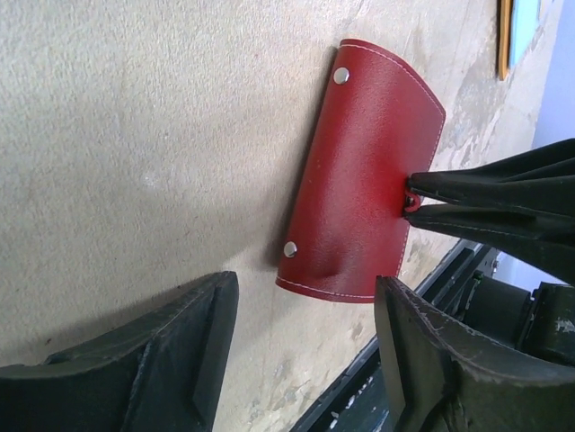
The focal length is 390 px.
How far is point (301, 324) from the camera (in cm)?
20.5
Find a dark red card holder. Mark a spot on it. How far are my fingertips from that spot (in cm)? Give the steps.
Where the fingertips would meet: at (304, 282), depth ≈ 14.8 cm
Dark red card holder: at (384, 114), depth ≈ 16.1 cm
Forward = object depth − fingertip depth = 16.1 − 14.8 = 1.3 cm
Right of the fingertips ≈ 3.2 cm
Down from the fingertips ≈ -6.7 cm
Total distance = √(forward² + right² + down²) = √(1.3² + 3.2² + (-6.7)²) = 7.5 cm
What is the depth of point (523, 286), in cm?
70.0
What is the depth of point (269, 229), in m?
0.165
